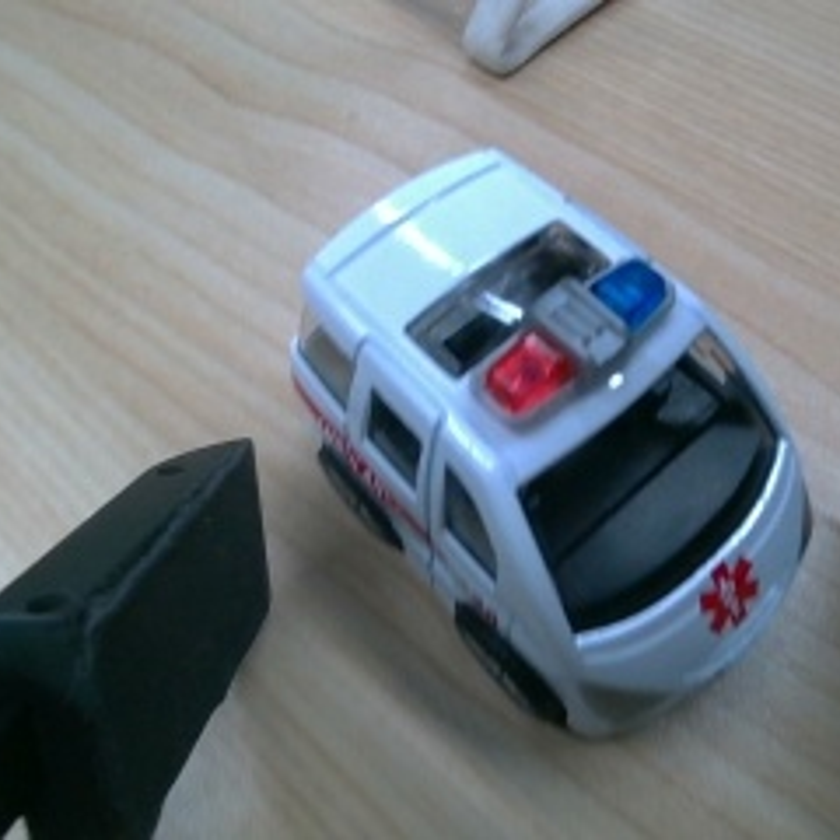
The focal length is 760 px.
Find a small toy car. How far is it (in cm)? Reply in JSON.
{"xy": [561, 446], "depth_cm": 6.8}
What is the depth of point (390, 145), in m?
0.139
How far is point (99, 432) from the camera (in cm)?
11.1
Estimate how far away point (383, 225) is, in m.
0.079
